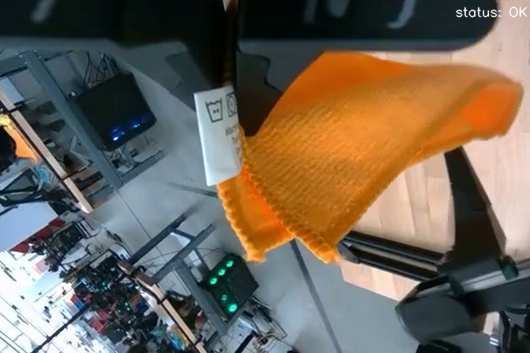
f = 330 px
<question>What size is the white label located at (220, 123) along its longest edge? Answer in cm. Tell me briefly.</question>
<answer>Probably 2.2 cm.</answer>
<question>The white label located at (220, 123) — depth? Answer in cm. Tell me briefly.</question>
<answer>About 8.1 cm from the camera.</answer>
